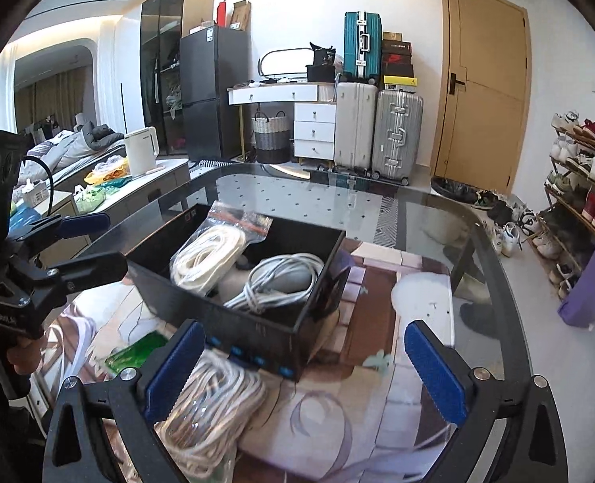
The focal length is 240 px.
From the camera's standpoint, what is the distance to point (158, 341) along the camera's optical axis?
0.175 m

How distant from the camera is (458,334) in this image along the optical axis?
0.209 metres

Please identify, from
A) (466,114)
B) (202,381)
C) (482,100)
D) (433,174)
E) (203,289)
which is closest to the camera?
(202,381)

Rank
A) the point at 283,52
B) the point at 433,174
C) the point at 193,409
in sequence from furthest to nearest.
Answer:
the point at 433,174
the point at 283,52
the point at 193,409

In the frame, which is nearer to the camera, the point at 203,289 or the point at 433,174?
the point at 203,289

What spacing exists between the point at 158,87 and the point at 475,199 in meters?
3.319

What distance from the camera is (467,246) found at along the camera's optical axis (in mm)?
365

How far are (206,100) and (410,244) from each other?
2.356 meters

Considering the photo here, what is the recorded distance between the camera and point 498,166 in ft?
5.416

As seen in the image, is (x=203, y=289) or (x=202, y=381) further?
(x=203, y=289)

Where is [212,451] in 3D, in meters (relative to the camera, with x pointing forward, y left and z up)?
(0.101, 0.054, -0.128)

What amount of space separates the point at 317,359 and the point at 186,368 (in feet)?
0.473

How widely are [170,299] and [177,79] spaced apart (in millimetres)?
2987

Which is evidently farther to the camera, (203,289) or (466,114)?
(466,114)

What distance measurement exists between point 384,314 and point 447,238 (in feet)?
0.855

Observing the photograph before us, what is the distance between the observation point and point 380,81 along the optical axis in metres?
1.780

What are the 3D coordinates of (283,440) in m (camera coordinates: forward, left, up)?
(0.136, 0.012, -0.147)

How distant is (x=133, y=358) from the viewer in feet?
0.502

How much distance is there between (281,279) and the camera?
0.229 metres

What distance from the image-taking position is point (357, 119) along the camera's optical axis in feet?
5.781

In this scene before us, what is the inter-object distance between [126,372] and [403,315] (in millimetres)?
251

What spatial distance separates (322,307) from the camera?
0.601 ft

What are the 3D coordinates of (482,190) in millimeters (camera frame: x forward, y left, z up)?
(1883, -1828, 544)
